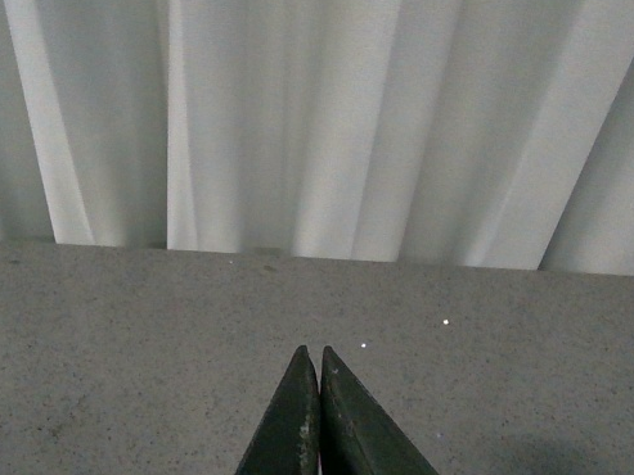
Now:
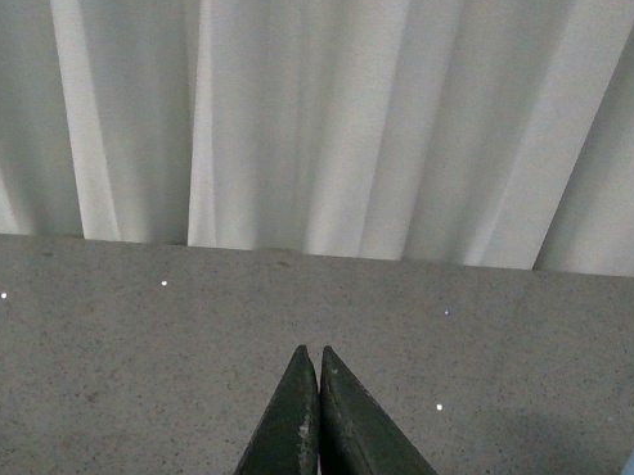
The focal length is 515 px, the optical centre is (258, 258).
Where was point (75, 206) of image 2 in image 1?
[44, 208]
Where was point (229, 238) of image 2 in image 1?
[211, 240]
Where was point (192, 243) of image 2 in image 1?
[171, 246]
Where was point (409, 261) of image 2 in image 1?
[406, 263]
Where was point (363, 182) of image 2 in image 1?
[354, 181]
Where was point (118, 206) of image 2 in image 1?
[90, 209]
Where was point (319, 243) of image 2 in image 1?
[308, 245]
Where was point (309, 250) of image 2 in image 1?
[298, 253]
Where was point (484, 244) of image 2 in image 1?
[486, 244]
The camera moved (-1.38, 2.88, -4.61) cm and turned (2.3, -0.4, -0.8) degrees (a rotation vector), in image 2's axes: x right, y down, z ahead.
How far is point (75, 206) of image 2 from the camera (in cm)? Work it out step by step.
Same point in image 1: (44, 208)
Lens distortion: small
Without the rotation = (44, 208) rotated by (-2.3, 0.4, 0.8) degrees = (49, 226)
Disparity in x = 49 - 75 = -26 px
Pixels from centre = 49 - 258 = -209 px
Depth = (focal length * move right - pixels from centre * move ahead) / disparity = (515 * (-1.38) - (-209) * (-4.61)) / (-26) = (-710.7 - 963.49) / (-26) = -1674.19 / (-26) = 64.4 cm
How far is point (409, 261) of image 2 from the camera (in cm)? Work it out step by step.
Same point in image 1: (406, 263)
Lens distortion: small
Without the rotation = (406, 263) rotated by (-2.3, 0.4, 0.8) degrees = (410, 286)
Disparity in y = 286 - 261 = 25 px
Pixels from centre = 286 - 258 = 28 px
Depth = (focal length * move down - pixels from centre * move ahead) / disparity = (515 * 2.88 - 28 * (-4.61)) / 25 = (1483.2 - (-129.08)) / 25 = 1612.28 / 25 = 64.5 cm
